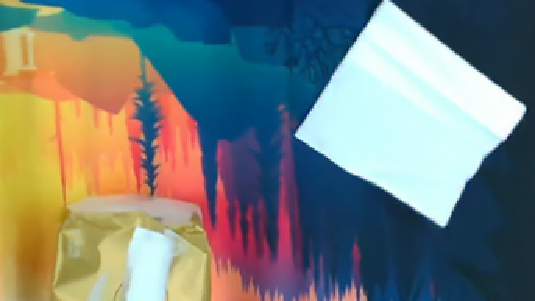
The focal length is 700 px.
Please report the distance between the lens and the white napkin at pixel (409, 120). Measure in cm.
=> 51.6 cm.
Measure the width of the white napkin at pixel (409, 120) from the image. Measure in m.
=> 0.131 m.
